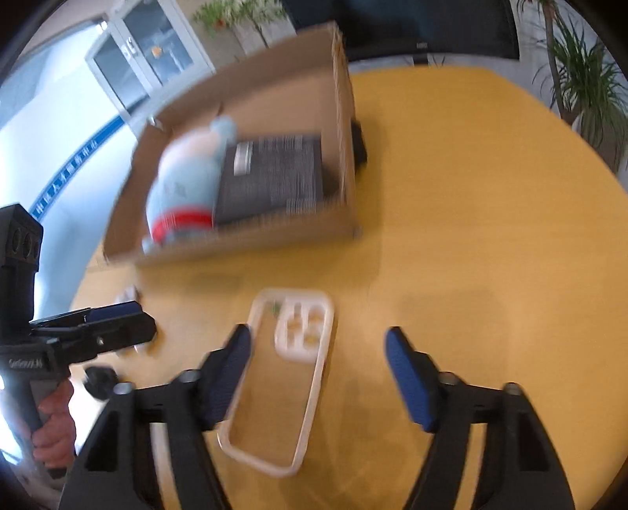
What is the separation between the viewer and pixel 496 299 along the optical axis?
0.496 feet

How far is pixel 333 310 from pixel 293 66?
417 mm

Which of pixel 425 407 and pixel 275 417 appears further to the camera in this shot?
pixel 275 417

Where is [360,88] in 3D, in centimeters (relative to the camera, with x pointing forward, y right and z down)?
(52.6, 12.3, -45.4)

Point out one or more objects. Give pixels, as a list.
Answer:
- dark screen (424, 23)
- glass-doored cabinet (145, 59)

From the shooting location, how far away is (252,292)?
0.802 ft

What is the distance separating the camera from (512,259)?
16.2 cm

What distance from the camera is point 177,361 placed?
22.7 cm

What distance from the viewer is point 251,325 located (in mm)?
215

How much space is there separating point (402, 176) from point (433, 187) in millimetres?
43

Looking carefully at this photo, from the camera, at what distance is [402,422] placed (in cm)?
13.2

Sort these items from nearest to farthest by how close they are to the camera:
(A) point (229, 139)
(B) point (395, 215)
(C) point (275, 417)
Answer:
(C) point (275, 417) < (B) point (395, 215) < (A) point (229, 139)

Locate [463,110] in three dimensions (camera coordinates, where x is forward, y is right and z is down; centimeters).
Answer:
(32.7, 28.3, -27.9)

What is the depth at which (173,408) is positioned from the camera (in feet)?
0.183

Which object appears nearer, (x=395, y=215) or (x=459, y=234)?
(x=459, y=234)

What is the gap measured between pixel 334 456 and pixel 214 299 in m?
0.206

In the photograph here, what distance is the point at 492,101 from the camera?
32.5 cm

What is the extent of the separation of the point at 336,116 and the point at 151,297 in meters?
0.379
